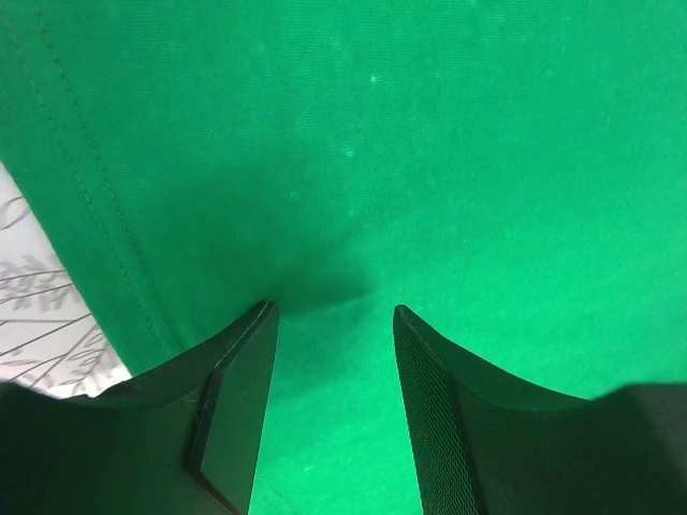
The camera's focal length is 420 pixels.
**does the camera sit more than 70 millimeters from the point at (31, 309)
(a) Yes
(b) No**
a

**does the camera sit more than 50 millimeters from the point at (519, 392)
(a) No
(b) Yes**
b

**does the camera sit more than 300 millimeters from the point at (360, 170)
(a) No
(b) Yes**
a

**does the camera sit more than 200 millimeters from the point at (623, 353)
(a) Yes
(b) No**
a

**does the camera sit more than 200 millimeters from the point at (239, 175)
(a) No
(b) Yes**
a

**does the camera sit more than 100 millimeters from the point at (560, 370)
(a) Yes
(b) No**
a

